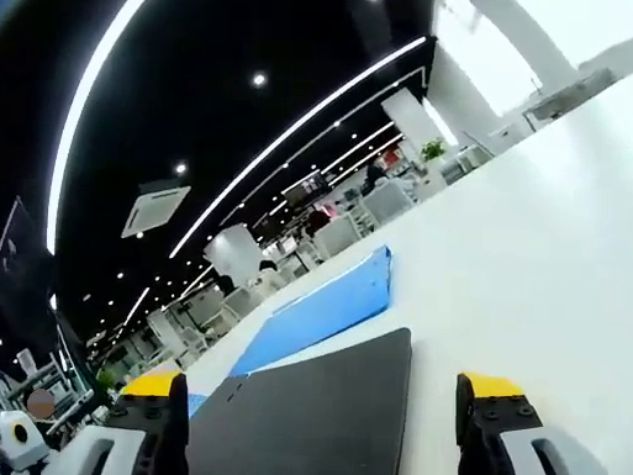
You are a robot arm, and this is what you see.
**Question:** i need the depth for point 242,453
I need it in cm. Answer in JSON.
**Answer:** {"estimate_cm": 13.6}

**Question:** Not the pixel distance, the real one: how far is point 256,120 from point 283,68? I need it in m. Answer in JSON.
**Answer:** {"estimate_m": 0.945}

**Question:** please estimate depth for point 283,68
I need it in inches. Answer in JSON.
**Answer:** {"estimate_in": 111.5}

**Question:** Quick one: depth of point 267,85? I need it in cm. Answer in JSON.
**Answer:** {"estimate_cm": 299.0}

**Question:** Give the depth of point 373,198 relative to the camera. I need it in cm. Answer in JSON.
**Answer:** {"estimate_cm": 260.5}

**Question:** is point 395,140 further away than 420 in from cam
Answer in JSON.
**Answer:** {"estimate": false}

